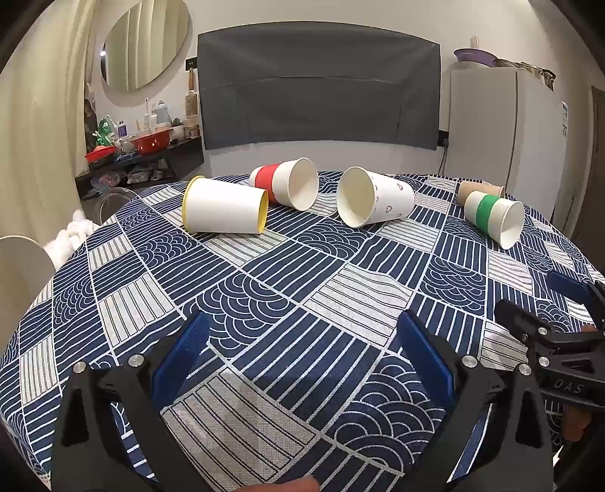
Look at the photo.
<question>If you numbered the yellow-rimmed cup located at (225, 207) and the heart-printed cup located at (374, 196) from right to left, which would get number 1: the yellow-rimmed cup located at (225, 207) or the heart-printed cup located at (374, 196)?</question>
<answer>The heart-printed cup.</answer>
<question>Looking through the camera, which side of the heart-printed cup located at (374, 196) does the yellow-rimmed cup located at (225, 207) not sit on, right or left?</question>
<answer>Right.</answer>
